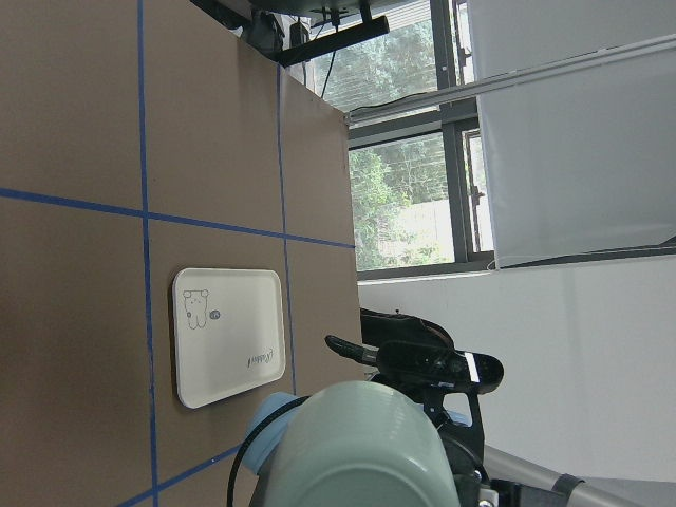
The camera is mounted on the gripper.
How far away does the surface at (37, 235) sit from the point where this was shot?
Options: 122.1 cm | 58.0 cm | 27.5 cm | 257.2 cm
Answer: 58.0 cm
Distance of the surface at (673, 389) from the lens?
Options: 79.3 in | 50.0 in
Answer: 79.3 in
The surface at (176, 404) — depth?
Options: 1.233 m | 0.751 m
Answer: 0.751 m
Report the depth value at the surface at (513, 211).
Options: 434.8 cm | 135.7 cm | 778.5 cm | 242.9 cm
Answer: 242.9 cm
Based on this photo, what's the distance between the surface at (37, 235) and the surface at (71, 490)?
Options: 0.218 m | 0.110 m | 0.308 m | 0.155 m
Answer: 0.308 m
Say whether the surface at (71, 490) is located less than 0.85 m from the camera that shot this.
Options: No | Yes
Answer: Yes
